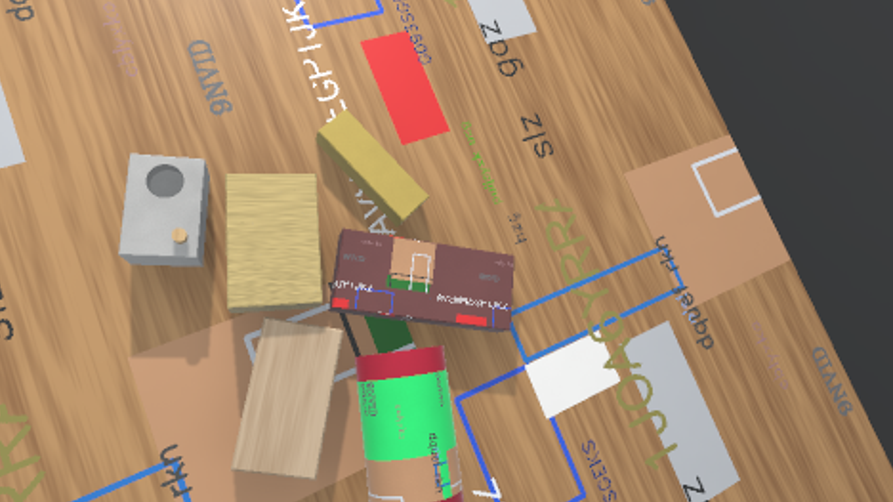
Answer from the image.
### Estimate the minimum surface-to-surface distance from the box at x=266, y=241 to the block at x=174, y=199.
Around 13 millimetres

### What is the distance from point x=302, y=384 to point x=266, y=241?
Around 90 millimetres

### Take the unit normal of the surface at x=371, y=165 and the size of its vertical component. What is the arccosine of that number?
Around 0°

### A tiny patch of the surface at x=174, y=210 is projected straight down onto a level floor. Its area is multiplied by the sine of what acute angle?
Around 90°

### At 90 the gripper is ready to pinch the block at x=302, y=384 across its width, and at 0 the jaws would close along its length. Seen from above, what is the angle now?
Around 83°

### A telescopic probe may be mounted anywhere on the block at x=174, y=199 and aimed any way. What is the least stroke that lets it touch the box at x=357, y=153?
Around 76 millimetres

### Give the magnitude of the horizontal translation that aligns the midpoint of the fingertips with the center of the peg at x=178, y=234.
Around 145 millimetres

